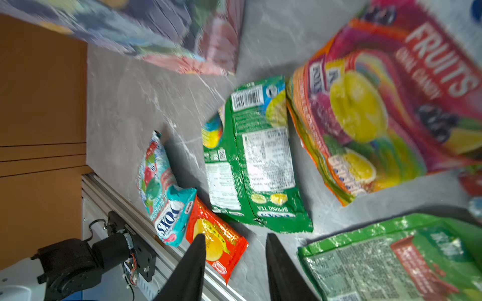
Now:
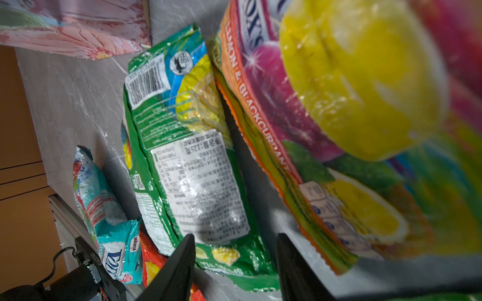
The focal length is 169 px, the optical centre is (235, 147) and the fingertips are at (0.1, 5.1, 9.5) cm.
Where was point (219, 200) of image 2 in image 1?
[281, 166]
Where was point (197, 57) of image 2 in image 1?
[280, 89]
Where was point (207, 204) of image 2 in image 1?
[274, 167]
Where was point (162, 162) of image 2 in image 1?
[249, 141]
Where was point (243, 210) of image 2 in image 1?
[293, 173]
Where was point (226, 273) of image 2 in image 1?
[274, 214]
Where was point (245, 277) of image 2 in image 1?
[288, 215]
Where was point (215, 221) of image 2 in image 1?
[277, 177]
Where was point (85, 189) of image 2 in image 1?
[160, 161]
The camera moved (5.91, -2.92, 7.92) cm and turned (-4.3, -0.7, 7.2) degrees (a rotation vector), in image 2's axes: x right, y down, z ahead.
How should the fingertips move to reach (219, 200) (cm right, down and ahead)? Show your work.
Match in image 1: (281, 166)
Lens distortion: small
With the camera's turn undone = (281, 166) rotated by (4.3, 0.7, -7.2) degrees = (284, 147)
Parallax in x = 284 − 219 = 65 px
Pixels from centre = 284 − 235 = 49 px
Depth = (focal length × move right − pixels from centre × move ahead) / parallax = (169 × 5.91 − 49 × 7.92) / 65 = (998.79 − 388.08) / 65 = 610.71 / 65 = 9.4 cm
Right of the camera = (x − centre x) × depth / focal length = (219 − 235) × 9.4 / 169 = -0.9 cm
Down from the camera = (y − centre y) × depth / focal length = (200 − 147) × 9.4 / 169 = 2.9 cm
From the fingertips = (right, down, depth) − fingertips = (-0.9, 2.9, 9.4) − (0.1, 5.1, 9.5) = (-1.0, -2.2, -0.1) cm
Between the fingers? no
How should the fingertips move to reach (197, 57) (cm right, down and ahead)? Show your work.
Match in image 1: (280, 89)
Lens distortion: small
With the camera's turn undone = (280, 89) rotated by (4.3, 0.7, -7.2) degrees = (275, 69)
Parallax in x = 275 − 197 = 78 px
Pixels from centre = 275 − 235 = 40 px
Depth = (focal length × move right − pixels from centre × move ahead) / parallax = (169 × 5.91 − 40 × 7.92) / 78 = (998.79 − 316.8) / 78 = 681.99 / 78 = 8.7 cm
Right of the camera ≈ -2.0 cm
Down from the camera ≈ -4.3 cm
From the fingertips = (right, down, depth) − fingertips = (-2.0, -4.3, 8.7) − (0.1, 5.1, 9.5) = (-2.1, -9.4, -0.8) cm
Between the fingers? no
